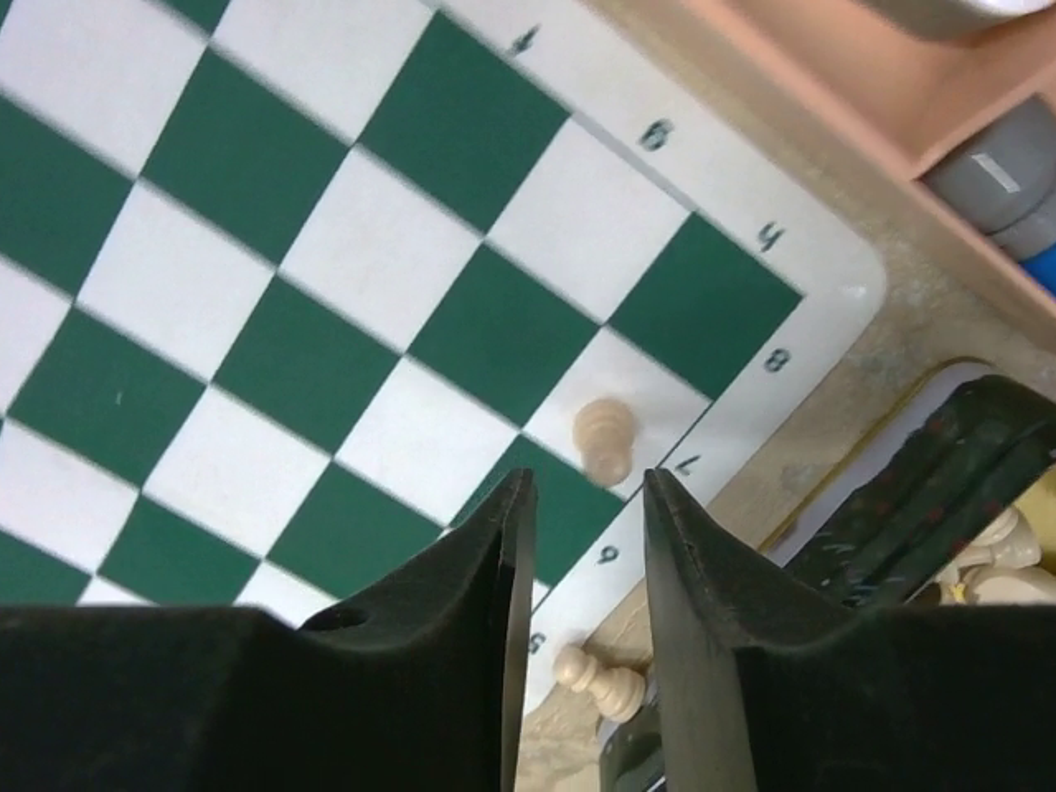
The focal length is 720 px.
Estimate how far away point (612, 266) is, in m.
0.181
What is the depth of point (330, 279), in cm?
17.9
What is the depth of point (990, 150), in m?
0.142
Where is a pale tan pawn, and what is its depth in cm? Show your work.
Pixel: (614, 685)
Edge pixels: (552, 665), (640, 703)
Size in the image = sqrt((640 - 552)^2 + (703 - 665)^2) = 96 px
Real size: about 2.9 cm
Distance = focal length * real size / size in the image = 720 * 2.9 / 96 = 21.8 cm
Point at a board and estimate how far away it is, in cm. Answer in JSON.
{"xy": [297, 238], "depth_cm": 17.5}
